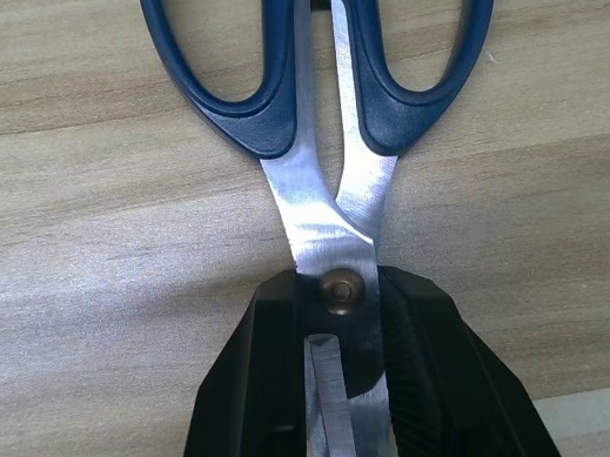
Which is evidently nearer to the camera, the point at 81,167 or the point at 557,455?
the point at 557,455

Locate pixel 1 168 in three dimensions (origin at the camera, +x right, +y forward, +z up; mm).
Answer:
(-73, 111, 15)

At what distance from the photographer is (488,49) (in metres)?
0.113

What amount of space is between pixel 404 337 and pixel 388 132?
0.155 feet

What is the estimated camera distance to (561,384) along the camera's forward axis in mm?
110

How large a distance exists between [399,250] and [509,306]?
0.030 m

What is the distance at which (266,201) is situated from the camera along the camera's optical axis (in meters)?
0.109

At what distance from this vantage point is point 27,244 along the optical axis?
110mm

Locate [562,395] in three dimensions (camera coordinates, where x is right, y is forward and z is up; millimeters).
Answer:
(62, 110, -40)

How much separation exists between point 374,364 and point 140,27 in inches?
3.81

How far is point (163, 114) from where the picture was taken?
11.1 centimetres

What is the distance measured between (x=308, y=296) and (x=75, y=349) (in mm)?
58

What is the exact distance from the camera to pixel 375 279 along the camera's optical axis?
0.098m

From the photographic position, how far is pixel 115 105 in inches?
4.41

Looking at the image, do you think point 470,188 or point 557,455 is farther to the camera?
point 470,188

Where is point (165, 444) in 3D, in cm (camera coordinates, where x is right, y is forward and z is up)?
(-3.3, 10.7, -5.1)

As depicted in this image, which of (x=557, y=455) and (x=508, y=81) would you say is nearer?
(x=557, y=455)

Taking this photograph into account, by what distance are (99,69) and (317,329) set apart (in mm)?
81

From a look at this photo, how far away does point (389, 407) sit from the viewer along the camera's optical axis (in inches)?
3.72

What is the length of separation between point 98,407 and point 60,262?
0.036 m

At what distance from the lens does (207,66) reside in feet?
0.367
